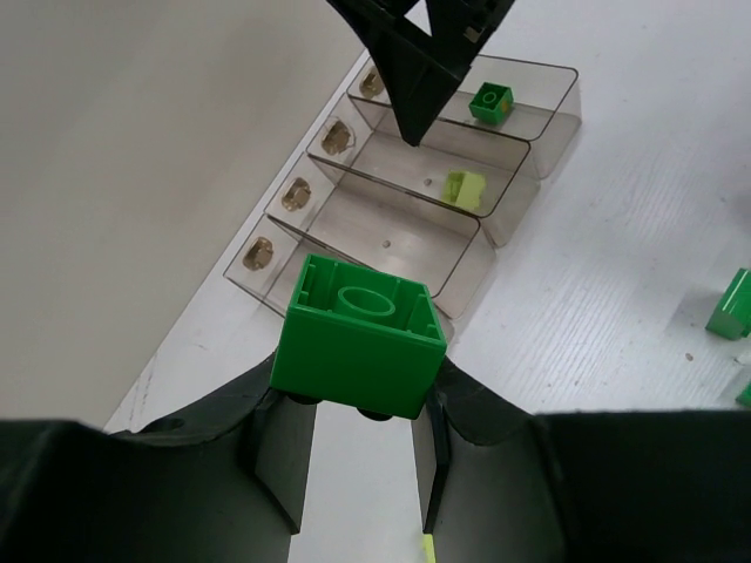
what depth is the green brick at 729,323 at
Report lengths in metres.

I'd say 0.302 metres.

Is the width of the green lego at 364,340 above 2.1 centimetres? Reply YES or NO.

YES.

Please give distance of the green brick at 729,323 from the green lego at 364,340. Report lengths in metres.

The distance is about 0.319 metres.

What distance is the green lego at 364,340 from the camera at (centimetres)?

Roughly 8.8 centimetres.

